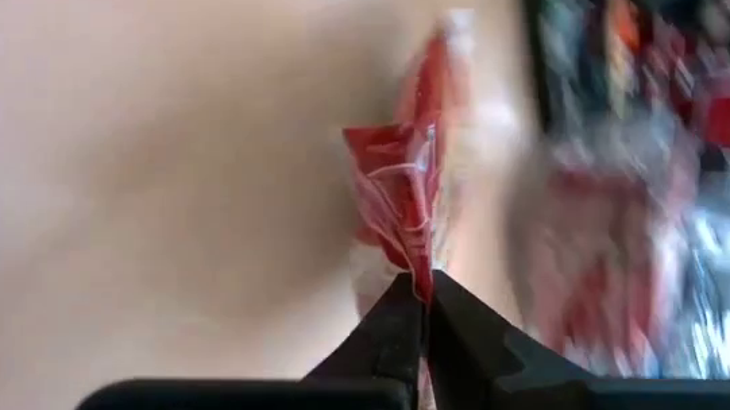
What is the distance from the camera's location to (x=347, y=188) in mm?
168

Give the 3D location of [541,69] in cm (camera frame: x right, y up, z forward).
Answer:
(15.6, 11.9, 38.1)

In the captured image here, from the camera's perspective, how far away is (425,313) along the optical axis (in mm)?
86

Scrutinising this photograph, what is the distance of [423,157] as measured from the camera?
109 millimetres

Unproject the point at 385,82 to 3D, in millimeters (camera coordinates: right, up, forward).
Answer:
(9, 52, 186)

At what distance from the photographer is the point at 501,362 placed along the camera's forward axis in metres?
0.061

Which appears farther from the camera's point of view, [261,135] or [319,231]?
[319,231]

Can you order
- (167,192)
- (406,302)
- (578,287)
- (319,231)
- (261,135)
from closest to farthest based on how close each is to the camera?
(406,302) → (167,192) → (261,135) → (319,231) → (578,287)

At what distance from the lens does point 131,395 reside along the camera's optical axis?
0.114ft

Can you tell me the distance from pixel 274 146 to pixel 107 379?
0.076 m

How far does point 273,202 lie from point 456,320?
7.8 centimetres

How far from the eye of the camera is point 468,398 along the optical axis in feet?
0.215

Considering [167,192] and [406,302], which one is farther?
[167,192]

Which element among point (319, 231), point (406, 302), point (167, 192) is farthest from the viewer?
point (319, 231)

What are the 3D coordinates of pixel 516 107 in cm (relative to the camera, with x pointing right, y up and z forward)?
(11.7, 7.6, 33.7)

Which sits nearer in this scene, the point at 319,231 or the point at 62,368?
the point at 62,368

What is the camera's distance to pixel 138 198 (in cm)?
10.3

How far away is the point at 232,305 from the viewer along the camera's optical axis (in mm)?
126

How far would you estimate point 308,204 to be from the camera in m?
0.150

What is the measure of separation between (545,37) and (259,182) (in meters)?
0.330

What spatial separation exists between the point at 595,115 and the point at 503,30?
0.154 meters

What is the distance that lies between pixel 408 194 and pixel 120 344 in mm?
75

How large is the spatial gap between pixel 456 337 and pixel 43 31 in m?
0.097
